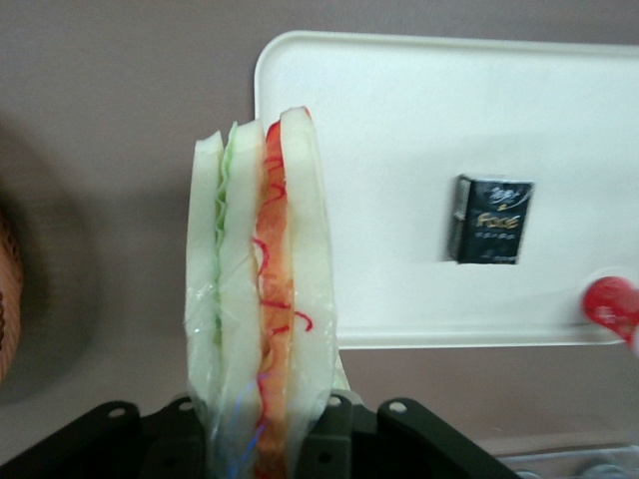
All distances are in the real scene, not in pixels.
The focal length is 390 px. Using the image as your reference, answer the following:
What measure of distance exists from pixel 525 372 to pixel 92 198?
445 millimetres

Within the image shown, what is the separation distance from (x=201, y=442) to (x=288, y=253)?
56 millimetres

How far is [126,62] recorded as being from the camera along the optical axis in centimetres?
28.8

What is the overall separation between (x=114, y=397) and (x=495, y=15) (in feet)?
1.562

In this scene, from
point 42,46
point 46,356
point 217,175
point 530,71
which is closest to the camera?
point 217,175

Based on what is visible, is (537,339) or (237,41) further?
(537,339)

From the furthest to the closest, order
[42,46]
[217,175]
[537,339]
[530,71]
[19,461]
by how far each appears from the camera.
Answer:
[537,339] > [530,71] > [42,46] > [217,175] > [19,461]

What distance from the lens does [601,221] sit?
13.87 inches

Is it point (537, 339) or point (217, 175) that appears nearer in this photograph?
point (217, 175)

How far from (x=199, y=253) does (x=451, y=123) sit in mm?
260

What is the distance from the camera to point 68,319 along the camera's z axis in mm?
348

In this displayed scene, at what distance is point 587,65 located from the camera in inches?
12.16

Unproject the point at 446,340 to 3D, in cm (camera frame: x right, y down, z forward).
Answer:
(12.3, 9.5, 38.1)

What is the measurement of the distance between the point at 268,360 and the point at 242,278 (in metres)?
0.026

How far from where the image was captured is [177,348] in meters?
0.366

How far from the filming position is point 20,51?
0.281m

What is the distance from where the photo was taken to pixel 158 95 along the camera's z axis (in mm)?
296

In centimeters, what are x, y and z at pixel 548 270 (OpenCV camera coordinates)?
(21.5, 2.5, 36.5)

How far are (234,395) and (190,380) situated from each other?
0.016 m

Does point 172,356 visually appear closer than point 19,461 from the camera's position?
No

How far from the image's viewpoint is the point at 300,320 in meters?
0.113

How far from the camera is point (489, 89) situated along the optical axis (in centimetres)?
31.0

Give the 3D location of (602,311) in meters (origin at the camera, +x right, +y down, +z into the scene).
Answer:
(0.262, 0.063, 0.359)
